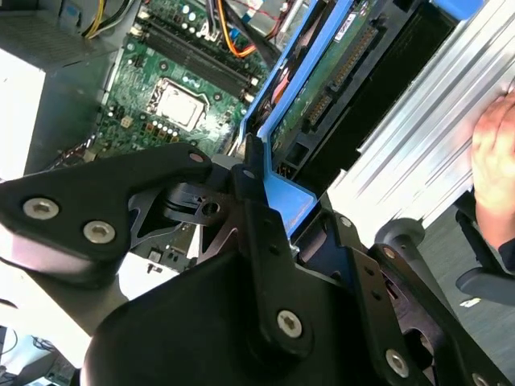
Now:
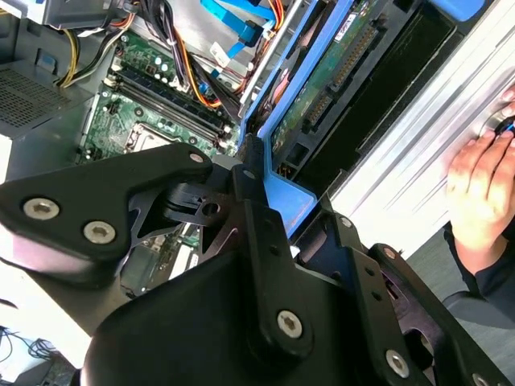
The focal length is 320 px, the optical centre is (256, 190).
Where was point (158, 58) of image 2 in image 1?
[185, 6]
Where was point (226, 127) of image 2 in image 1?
[253, 79]
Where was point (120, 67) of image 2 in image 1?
[147, 15]
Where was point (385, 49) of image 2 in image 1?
moved
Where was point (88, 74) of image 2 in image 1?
[113, 24]
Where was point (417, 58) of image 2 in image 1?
moved
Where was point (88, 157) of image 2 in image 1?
[110, 114]
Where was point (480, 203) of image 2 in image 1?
[507, 159]
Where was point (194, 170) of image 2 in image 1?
on the gripper
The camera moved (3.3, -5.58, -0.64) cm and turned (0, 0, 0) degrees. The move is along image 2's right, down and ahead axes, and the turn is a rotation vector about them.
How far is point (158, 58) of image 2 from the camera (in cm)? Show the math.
Same point in image 1: (185, 6)
Lens distortion: small
Without the rotation = (185, 6) rotated by (0, 0, 0) degrees = (185, 6)
Disparity in y = 6 - 58 = -52 px
Pixels from centre = 6 - 190 = -184 px
Depth = (focal length * move down - pixels from centre * move ahead) / disparity = (320 * (-5.58) - (-184) * (-0.64)) / (-52) = (-1785.6 - 117.76) / (-52) = -1903.36 / (-52) = 36.6 cm
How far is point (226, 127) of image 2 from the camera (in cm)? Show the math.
Same point in image 1: (253, 79)
Lens distortion: small
Without the rotation = (253, 79) rotated by (0, 0, 0) degrees = (253, 79)
Disparity in y = 79 - 127 = -48 px
Pixels from centre = 79 - 190 = -111 px
Depth = (focal length * move down - pixels from centre * move ahead) / disparity = (320 * (-5.58) - (-111) * (-0.64)) / (-48) = (-1785.6 - 71.04) / (-48) = -1856.64 / (-48) = 38.7 cm
